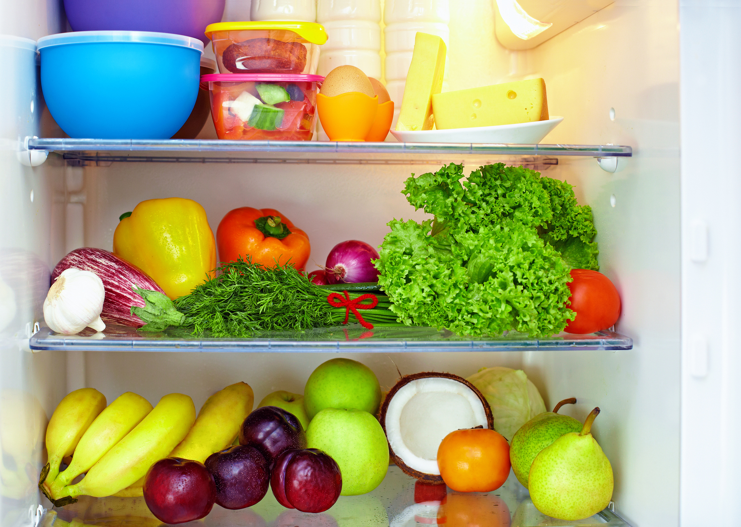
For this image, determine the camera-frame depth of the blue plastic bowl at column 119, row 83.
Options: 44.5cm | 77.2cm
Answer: 77.2cm
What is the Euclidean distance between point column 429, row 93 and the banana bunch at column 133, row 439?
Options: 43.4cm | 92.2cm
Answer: 43.4cm
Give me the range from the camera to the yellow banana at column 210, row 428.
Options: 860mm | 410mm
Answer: 860mm
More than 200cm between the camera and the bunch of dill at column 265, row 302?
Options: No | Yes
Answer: No
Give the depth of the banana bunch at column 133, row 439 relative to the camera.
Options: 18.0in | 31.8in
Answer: 31.8in
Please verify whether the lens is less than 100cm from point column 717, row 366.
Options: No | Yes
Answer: Yes
